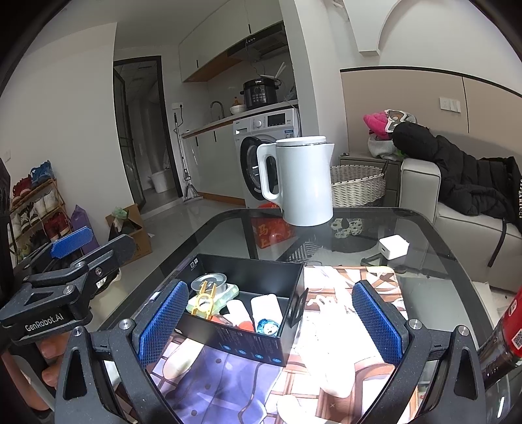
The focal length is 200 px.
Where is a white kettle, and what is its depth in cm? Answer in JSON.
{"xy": [300, 182], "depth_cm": 47.2}
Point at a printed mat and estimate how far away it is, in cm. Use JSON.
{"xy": [326, 358], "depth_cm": 19.4}
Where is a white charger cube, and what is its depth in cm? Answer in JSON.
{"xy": [392, 246], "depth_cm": 33.7}
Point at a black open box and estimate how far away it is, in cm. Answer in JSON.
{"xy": [241, 346], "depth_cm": 19.1}
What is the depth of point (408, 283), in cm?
26.8
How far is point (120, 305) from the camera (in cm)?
30.1
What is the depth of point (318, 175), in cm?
46.2
